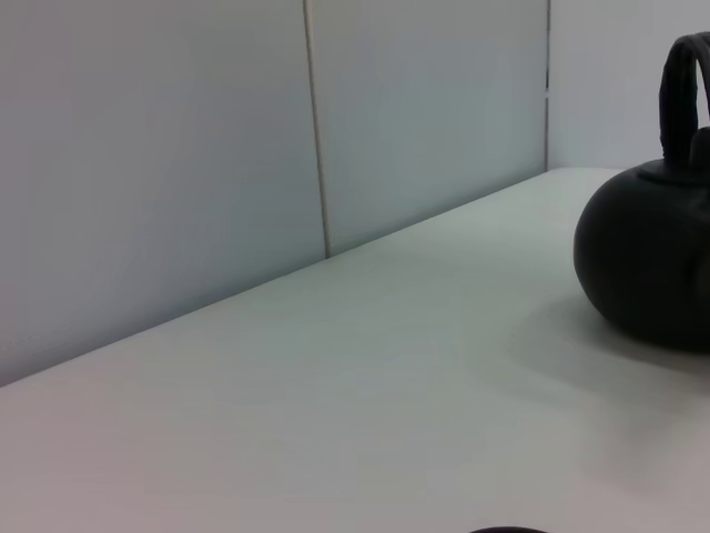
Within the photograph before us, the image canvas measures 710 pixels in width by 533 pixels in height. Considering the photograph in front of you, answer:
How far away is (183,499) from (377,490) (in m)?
0.077

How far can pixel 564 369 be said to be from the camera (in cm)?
34.6

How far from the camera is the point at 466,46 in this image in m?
0.664

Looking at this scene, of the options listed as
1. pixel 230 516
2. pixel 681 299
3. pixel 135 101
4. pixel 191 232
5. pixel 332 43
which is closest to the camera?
pixel 230 516

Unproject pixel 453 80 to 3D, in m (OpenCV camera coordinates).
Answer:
(0.102, -0.183, 0.657)

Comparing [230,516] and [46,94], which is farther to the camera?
[46,94]

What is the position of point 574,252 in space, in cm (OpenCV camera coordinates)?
(13.0, -0.9, 38.9)

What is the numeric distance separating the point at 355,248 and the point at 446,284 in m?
0.130

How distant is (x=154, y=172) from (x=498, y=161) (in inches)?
16.94

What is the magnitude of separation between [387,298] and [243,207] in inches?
4.97

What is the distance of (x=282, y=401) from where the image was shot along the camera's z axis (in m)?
0.338

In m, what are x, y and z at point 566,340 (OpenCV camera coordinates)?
(0.121, 0.040, 0.377)

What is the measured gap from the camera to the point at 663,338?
1.147ft

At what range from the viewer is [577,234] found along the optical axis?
38.3cm

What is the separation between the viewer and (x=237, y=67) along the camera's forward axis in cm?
46.8

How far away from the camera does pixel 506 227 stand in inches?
23.85

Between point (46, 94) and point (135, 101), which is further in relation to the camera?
point (135, 101)

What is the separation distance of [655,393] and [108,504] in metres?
0.244

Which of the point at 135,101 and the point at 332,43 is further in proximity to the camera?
the point at 332,43

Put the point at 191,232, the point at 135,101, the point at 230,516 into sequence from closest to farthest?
1. the point at 230,516
2. the point at 135,101
3. the point at 191,232

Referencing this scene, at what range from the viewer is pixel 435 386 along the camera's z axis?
339mm

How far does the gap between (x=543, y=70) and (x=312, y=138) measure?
381 mm

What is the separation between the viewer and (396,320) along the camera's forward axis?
424 mm
